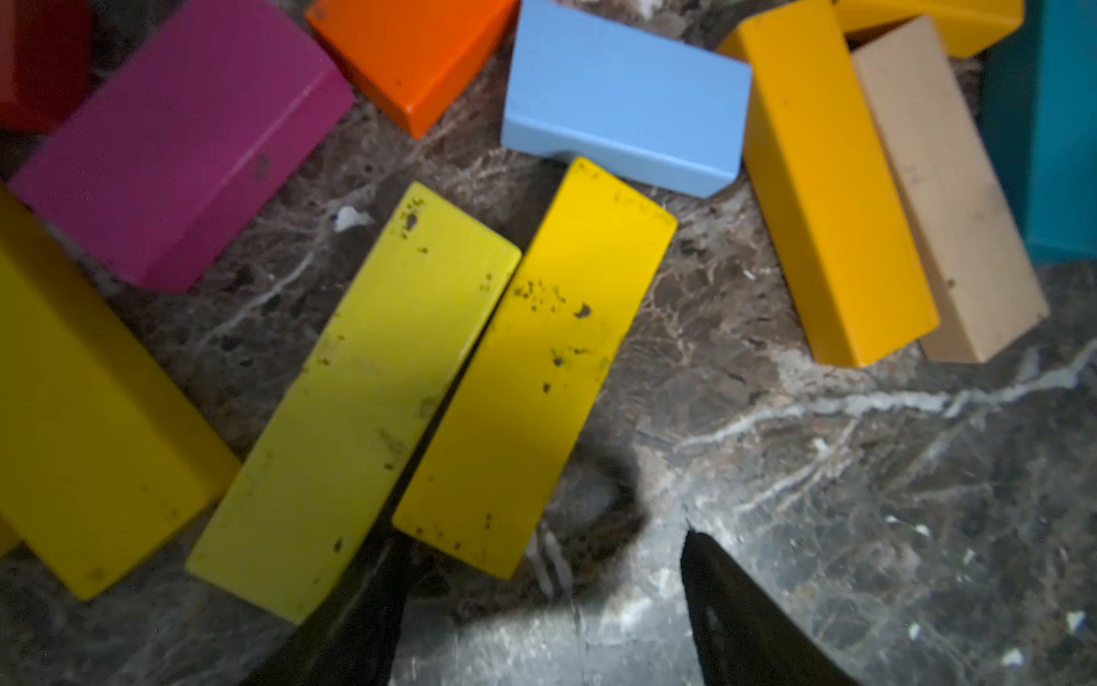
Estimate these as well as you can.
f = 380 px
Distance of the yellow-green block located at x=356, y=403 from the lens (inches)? 3.3 in
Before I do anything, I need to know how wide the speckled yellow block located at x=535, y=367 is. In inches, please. 1.2 in
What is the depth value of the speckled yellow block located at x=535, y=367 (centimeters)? 9.0 cm
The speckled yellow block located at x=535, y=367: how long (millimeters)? 90 mm
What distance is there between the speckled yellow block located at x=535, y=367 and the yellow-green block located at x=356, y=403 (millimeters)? 40 mm
